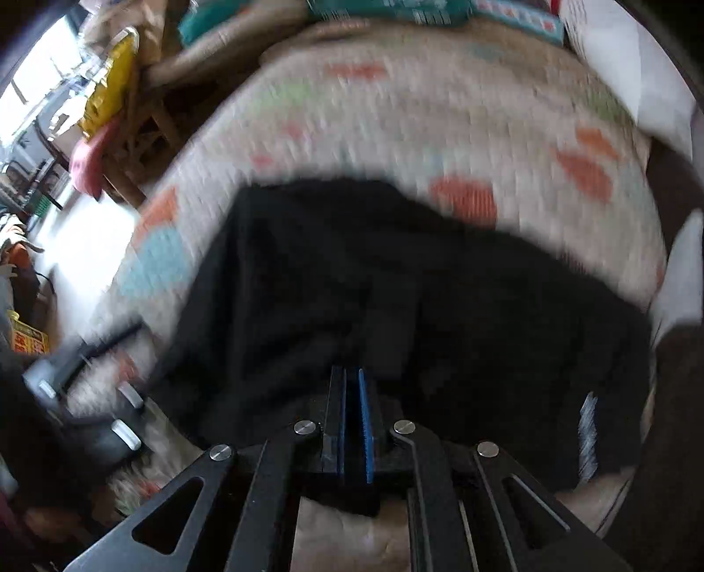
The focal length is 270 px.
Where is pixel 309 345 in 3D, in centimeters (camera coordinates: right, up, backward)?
(-1.9, -2.1, -13.0)

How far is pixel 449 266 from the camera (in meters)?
0.15

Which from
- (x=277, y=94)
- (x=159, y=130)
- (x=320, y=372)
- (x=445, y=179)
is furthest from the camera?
(x=159, y=130)

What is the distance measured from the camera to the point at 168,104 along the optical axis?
592mm

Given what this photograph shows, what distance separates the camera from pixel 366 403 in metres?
0.08

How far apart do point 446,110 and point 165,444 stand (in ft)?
1.37

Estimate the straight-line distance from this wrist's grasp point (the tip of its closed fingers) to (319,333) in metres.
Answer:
0.03

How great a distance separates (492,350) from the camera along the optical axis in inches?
5.13

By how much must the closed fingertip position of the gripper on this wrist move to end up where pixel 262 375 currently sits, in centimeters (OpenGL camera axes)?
(-4.5, 0.0, 0.1)

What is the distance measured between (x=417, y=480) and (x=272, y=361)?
0.10 meters

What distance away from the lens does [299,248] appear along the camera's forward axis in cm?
15.1

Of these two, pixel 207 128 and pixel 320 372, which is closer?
pixel 320 372

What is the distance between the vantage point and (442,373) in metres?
0.13

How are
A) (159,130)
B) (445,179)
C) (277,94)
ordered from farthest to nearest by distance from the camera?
1. (159,130)
2. (277,94)
3. (445,179)

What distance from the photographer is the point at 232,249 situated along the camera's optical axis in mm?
152

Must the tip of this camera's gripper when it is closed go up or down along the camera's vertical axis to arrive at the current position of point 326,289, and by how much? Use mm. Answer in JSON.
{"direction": "up", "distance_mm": 43}

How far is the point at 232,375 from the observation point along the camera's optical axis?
0.13 meters

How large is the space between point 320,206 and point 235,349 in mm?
103

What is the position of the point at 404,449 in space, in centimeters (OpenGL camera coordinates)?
(1.5, -3.9, -6.4)

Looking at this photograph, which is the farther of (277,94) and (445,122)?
(277,94)

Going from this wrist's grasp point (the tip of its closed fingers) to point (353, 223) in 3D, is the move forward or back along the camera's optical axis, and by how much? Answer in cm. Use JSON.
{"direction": "forward", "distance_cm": 3.2}

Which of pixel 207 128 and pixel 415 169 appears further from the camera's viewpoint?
pixel 207 128

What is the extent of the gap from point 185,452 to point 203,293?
4.61 inches

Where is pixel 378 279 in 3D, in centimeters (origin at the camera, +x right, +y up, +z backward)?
(1.6, 1.3, -14.2)

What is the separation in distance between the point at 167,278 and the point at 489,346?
0.24 metres

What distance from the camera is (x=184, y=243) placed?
205 millimetres

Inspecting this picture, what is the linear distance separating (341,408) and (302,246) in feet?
0.33
